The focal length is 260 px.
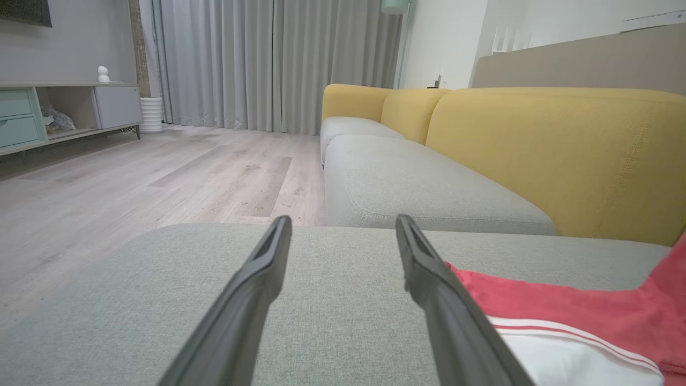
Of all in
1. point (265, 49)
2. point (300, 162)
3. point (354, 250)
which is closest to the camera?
point (354, 250)

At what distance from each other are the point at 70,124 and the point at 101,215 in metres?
1.38

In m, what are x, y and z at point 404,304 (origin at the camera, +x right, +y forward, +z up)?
(0.063, 0.266, -0.102)

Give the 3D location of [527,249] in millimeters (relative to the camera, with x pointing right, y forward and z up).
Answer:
(295, 410, -71)

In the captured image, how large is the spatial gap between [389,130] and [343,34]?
2.05 m

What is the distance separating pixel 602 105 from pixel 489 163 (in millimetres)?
409

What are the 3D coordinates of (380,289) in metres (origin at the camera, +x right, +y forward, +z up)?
(0.041, 0.285, -0.093)

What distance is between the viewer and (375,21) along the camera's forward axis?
324.9 cm

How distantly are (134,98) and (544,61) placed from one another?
3.05 metres

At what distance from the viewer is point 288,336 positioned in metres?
0.22

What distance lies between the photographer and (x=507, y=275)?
323 millimetres

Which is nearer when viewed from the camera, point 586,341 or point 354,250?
point 586,341

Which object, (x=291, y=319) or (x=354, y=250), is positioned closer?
(x=291, y=319)

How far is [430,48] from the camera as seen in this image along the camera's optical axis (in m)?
2.41

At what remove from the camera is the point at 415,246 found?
0.288 ft

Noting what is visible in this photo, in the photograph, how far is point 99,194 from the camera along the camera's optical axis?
1.30 m

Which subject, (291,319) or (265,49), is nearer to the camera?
(291,319)

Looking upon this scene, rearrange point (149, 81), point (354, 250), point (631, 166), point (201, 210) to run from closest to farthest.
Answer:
point (354, 250), point (631, 166), point (201, 210), point (149, 81)

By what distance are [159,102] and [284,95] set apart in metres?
1.45

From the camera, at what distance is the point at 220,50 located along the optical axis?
317.9 centimetres

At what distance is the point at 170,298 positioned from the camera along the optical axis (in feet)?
0.84

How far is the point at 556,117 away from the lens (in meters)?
0.74

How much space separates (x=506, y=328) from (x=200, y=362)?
0.27 m
